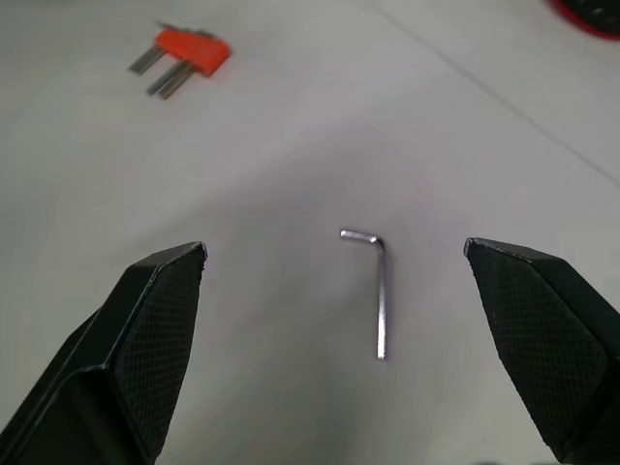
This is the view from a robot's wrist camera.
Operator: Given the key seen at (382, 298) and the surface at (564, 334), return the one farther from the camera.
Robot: the key seen at (382, 298)
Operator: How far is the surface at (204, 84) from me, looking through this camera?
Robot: 10.5 inches
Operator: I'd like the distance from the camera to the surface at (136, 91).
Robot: 10.1 inches
